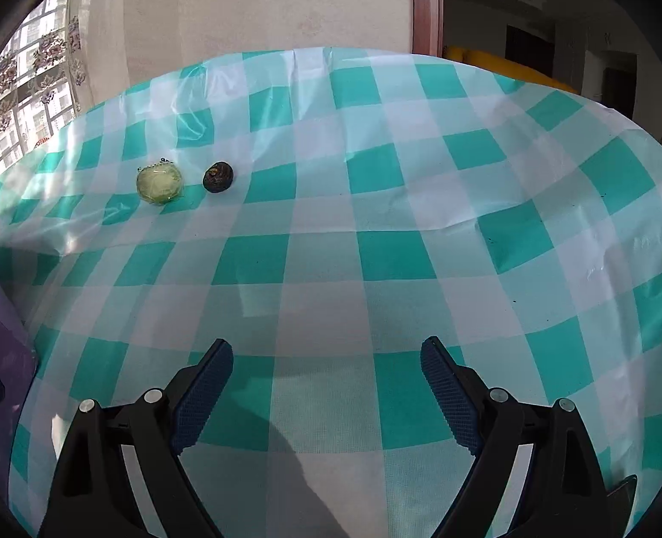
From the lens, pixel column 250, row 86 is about 268mm away.
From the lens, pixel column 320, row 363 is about 142mm away.
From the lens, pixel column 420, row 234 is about 219mm away.
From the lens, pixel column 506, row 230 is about 182mm away.
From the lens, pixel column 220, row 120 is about 285mm away.
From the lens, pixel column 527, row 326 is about 149mm away.
